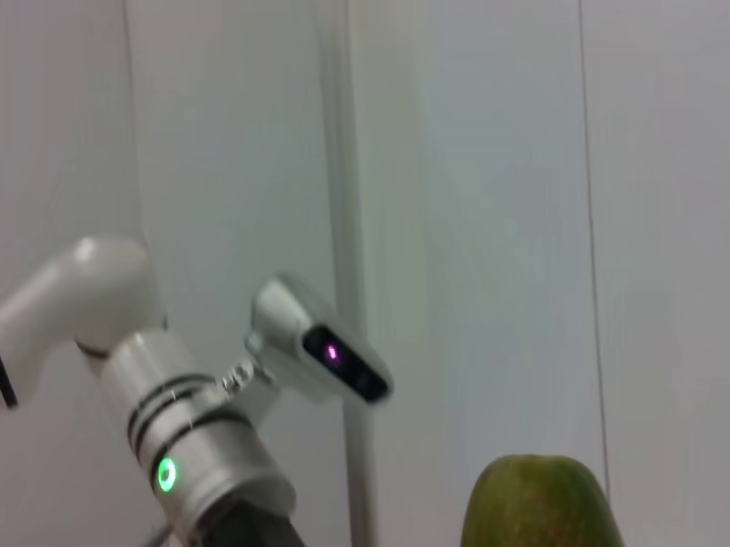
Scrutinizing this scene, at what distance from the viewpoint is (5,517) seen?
1378 millimetres

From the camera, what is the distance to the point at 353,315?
4.677 ft

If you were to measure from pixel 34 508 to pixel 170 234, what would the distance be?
59.5 cm

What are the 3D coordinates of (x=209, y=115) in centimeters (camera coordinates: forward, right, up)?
(140.4, -30.9, 31.4)

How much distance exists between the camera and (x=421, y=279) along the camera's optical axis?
3.374 feet

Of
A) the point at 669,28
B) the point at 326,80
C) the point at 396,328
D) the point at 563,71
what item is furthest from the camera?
the point at 326,80

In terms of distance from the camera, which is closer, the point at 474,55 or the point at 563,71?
the point at 563,71

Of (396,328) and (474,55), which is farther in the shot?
(396,328)

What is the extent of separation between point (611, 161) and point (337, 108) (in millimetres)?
916

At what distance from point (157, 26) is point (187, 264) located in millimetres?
469

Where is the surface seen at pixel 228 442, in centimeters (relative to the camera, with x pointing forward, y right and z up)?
(37.0, -7.1, -8.8)

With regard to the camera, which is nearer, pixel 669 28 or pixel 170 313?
pixel 669 28

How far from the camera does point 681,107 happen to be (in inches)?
19.72

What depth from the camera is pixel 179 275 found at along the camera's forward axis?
1415mm

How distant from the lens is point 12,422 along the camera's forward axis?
1.388 m

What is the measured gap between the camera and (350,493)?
1.424 metres

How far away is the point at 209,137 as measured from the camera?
1406 mm

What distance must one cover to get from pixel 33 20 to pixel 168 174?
1.261ft

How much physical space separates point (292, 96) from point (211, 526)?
1.168 meters

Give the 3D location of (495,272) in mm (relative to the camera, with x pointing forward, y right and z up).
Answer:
(801, 149, 1)

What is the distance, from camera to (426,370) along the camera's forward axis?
103.6 centimetres

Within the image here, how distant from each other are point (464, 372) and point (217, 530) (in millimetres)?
596

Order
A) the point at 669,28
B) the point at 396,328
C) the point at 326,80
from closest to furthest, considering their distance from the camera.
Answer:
1. the point at 669,28
2. the point at 396,328
3. the point at 326,80
